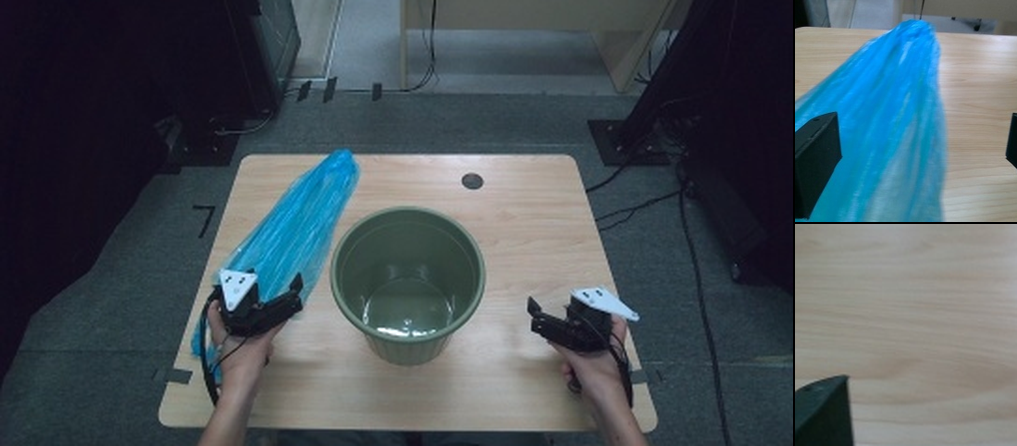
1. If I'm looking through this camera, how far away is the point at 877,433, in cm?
approx. 16.2 centimeters
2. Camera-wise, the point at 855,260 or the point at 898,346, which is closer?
the point at 898,346
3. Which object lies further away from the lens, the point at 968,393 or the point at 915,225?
the point at 915,225
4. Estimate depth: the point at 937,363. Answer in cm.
approx. 18.2 centimeters
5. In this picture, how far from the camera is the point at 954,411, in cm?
approx. 16.1 centimeters
